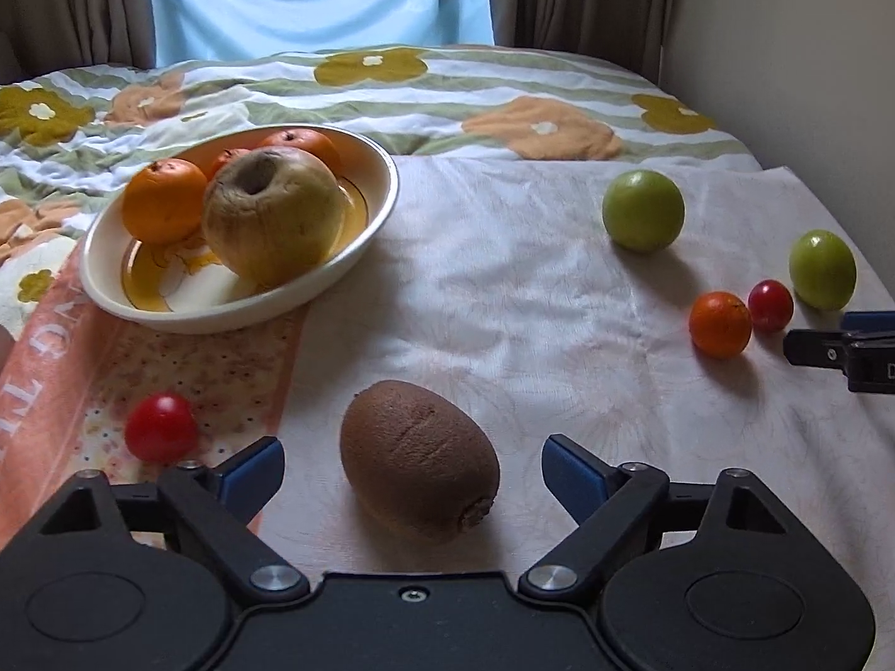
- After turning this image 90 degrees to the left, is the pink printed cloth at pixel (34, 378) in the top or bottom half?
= bottom
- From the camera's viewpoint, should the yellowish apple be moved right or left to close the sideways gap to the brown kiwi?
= right
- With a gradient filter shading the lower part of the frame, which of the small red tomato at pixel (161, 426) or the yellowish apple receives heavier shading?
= the small red tomato
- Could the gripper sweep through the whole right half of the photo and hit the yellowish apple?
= no
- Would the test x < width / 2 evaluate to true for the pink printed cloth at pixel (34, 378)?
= yes
